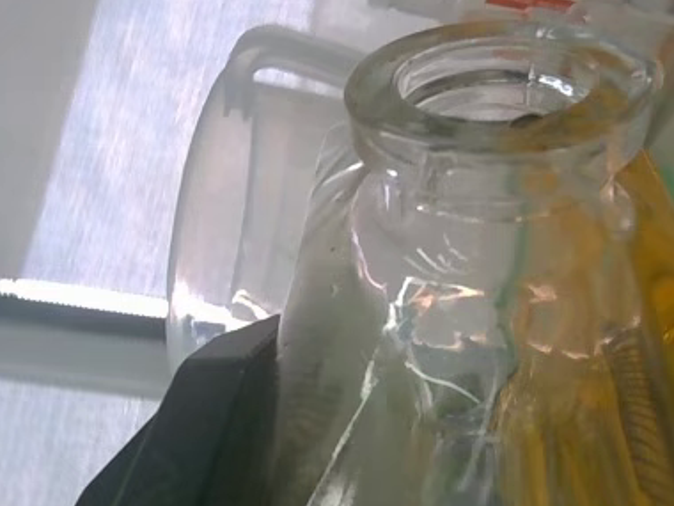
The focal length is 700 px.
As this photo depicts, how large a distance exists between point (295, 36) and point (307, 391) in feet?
1.051

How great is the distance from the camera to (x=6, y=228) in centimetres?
78.5

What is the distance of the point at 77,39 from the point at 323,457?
0.809 meters

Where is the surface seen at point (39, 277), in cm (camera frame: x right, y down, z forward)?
(-31.2, 2.7, 78.6)

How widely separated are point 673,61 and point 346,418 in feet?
0.940

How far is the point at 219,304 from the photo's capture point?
0.362 m

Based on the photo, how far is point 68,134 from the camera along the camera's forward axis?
0.789m

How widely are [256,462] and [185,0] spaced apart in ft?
2.624

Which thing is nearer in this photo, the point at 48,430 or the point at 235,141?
the point at 235,141

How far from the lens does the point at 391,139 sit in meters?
0.083

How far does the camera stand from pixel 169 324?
369mm

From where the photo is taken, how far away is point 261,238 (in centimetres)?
35.4

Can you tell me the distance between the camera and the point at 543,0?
524 millimetres

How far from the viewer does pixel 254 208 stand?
1.158ft

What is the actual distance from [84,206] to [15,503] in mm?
314

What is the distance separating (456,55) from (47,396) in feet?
2.537

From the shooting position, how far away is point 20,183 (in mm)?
787

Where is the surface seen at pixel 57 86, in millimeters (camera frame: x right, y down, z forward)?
(-296, -178, 791)

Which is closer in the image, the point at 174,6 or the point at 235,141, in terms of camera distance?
the point at 235,141

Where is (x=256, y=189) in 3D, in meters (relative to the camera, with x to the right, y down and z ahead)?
(-0.039, -0.031, 0.354)
